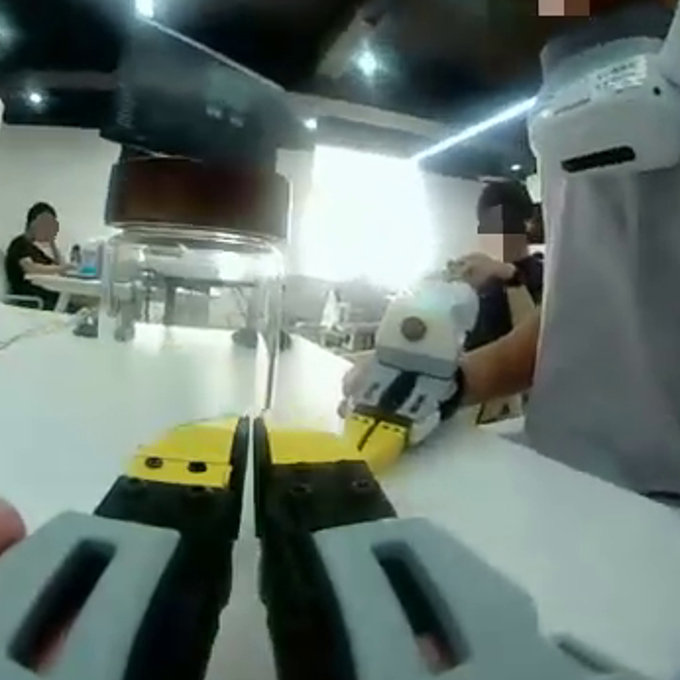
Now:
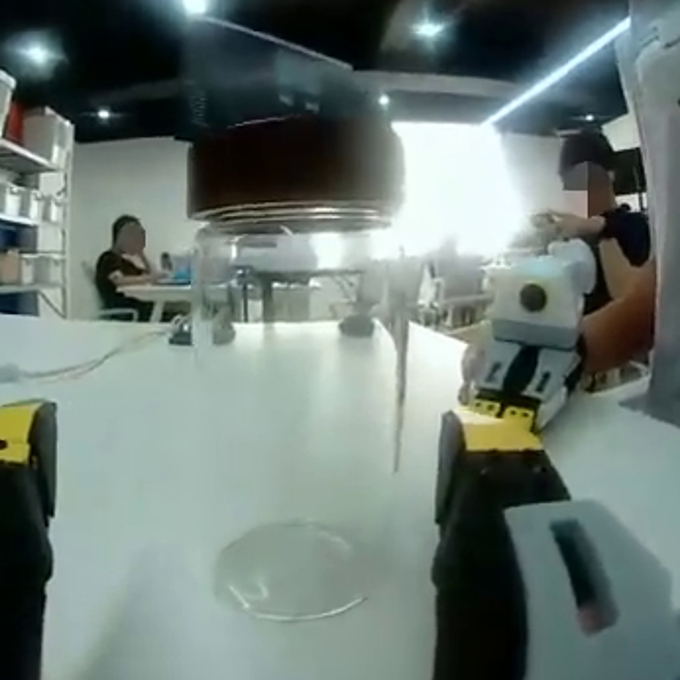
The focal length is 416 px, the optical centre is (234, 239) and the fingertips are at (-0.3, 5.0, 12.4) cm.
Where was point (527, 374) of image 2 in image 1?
[403, 396]
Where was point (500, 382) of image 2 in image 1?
[376, 400]
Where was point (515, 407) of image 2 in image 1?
[388, 423]
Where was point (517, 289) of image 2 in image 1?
[400, 320]
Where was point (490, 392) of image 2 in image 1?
[366, 407]
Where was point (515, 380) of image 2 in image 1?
[391, 400]
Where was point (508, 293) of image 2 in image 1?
[391, 323]
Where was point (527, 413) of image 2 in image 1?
[399, 429]
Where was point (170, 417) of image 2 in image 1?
[69, 403]
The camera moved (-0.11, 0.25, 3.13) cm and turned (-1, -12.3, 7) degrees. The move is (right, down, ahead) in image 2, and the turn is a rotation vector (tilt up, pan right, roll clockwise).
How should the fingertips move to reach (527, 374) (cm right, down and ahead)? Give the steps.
In image 1: (403, 396)
Lens distortion: too large to triangulate
Depth ≈ 24.2 cm
Right of the camera ≈ 22.0 cm
Down from the camera ≈ 10.1 cm
Offset = (right, down, depth) − fingertips = (22.0, 10.1, 24.2) − (-0.3, 5.0, 12.4) = (22.3, 5.1, 11.8) cm
Would closing now pinch that exact spot? no
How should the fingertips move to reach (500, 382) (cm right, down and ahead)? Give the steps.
In image 1: (376, 400)
Lens distortion: too large to triangulate
Depth ≈ 24.8 cm
Right of the camera ≈ 19.7 cm
Down from the camera ≈ 10.6 cm
Offset = (right, down, depth) − fingertips = (19.7, 10.6, 24.8) − (-0.3, 5.0, 12.4) = (20.0, 5.6, 12.4) cm
Would closing now pinch that exact spot? no
